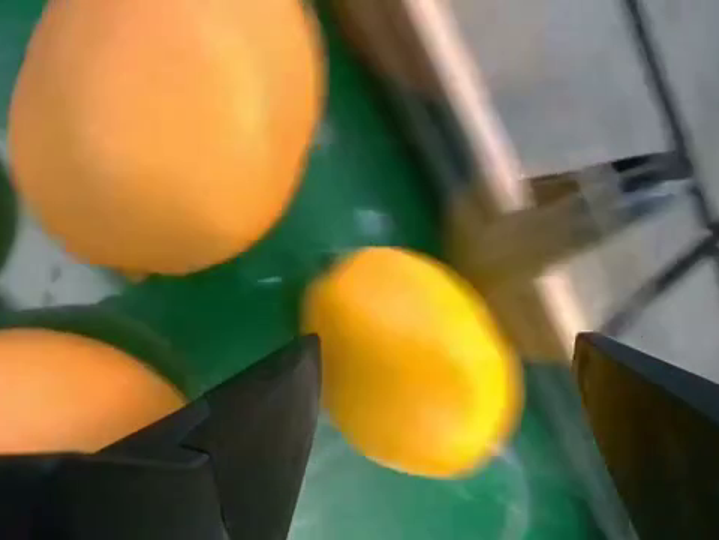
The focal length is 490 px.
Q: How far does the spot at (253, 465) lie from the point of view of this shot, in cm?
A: 7.1cm.
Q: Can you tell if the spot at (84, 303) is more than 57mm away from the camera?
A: Yes.
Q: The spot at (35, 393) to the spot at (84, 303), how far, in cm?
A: 4.6cm.
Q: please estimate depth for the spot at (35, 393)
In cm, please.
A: 8.9cm.
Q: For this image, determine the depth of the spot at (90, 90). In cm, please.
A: 8.9cm.
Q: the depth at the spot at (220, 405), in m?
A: 0.072m.
